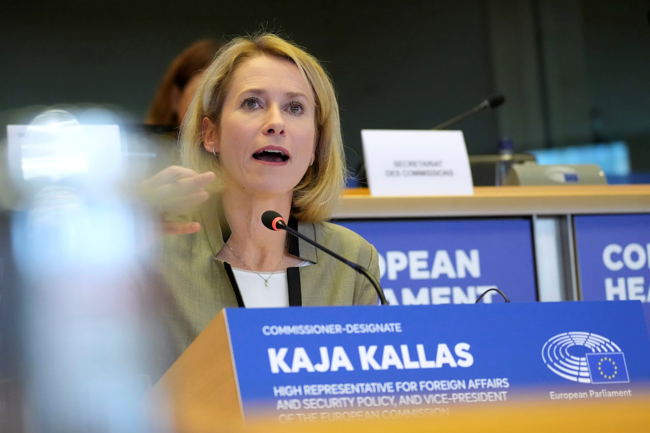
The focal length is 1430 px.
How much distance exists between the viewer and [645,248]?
4852 mm

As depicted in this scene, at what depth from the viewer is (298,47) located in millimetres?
3207

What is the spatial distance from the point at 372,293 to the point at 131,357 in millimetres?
1088

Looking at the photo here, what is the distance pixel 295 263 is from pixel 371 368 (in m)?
1.41

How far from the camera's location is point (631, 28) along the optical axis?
11.0 m

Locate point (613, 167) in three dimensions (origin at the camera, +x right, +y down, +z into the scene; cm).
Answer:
(218, -37, 1083)

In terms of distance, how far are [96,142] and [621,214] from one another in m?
2.61

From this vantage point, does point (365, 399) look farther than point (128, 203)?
No

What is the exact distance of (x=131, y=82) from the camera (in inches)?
396

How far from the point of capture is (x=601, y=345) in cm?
183

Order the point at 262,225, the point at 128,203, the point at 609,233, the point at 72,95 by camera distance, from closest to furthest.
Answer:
1. the point at 128,203
2. the point at 262,225
3. the point at 609,233
4. the point at 72,95

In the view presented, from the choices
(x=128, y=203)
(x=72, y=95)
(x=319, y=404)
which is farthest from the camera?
(x=72, y=95)

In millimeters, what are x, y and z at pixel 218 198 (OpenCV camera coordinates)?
(-227, -38, 3066)

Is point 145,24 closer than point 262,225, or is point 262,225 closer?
point 262,225

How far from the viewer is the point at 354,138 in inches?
436

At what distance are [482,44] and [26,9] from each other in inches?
144

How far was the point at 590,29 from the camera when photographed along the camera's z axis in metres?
11.2

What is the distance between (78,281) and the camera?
2133mm

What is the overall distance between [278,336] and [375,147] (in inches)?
121

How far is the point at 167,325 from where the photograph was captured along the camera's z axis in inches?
104

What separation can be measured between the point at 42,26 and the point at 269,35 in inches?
276

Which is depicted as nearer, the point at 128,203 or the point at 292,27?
the point at 128,203

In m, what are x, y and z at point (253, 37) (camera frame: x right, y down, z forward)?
(-0.16, -0.40, 3.23)
